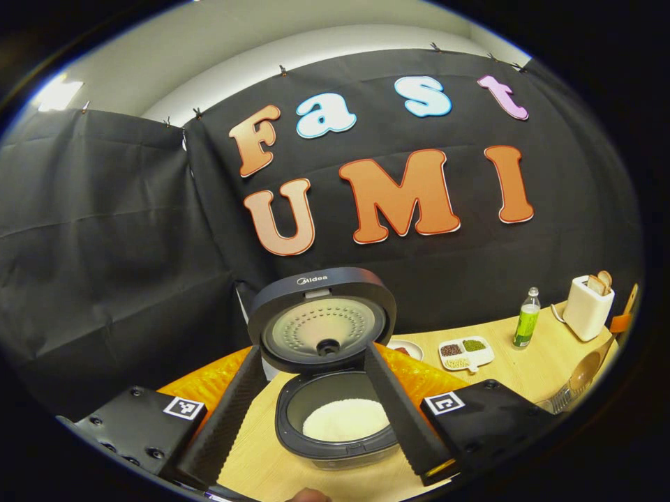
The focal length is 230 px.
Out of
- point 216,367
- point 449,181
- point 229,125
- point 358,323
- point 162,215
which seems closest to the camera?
point 216,367

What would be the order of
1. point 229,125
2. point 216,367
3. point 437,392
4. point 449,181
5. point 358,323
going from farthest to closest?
1. point 229,125
2. point 449,181
3. point 358,323
4. point 216,367
5. point 437,392

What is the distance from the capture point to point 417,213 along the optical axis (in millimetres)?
660

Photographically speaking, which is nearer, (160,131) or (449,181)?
(449,181)

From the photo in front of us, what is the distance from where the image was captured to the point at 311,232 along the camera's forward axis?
2.637ft

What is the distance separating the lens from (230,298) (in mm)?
941

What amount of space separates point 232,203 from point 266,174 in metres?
0.249

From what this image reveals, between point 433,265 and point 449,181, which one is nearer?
point 449,181

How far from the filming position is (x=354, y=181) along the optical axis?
694mm

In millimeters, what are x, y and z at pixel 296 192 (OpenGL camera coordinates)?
(-137, 245, -777)

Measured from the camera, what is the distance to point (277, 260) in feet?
2.915

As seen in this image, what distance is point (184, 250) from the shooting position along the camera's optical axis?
0.755 meters

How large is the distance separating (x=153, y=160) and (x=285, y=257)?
803 mm

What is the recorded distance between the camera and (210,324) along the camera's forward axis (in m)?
0.782

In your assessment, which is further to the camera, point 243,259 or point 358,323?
point 243,259

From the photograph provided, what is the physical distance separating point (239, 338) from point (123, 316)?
2.044ft

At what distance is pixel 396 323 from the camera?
77.2 centimetres

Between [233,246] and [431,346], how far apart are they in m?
0.926

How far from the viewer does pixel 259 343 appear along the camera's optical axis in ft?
0.991

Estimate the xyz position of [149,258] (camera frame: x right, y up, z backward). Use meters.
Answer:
(-0.648, -0.026, -0.587)

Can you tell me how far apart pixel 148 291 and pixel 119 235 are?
9.66 inches

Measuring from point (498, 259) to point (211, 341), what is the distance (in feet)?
3.762

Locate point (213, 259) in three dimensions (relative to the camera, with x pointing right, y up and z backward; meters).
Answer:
(-0.543, -0.043, -0.899)
